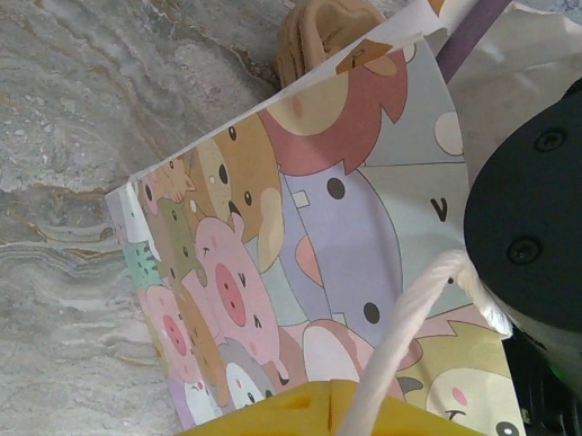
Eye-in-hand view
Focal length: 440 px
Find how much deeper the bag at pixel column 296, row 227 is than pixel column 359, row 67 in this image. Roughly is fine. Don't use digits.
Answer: four centimetres
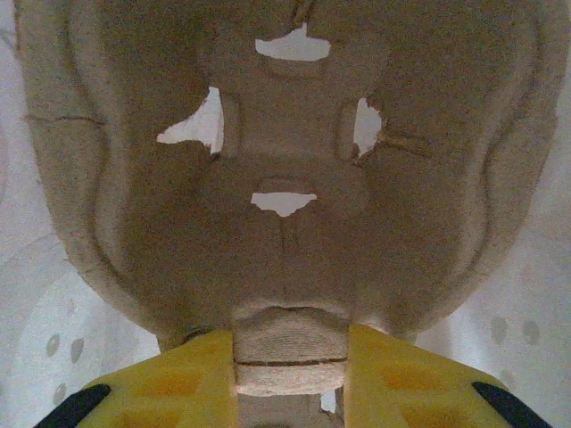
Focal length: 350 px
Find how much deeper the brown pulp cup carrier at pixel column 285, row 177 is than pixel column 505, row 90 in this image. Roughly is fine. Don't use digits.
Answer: four centimetres
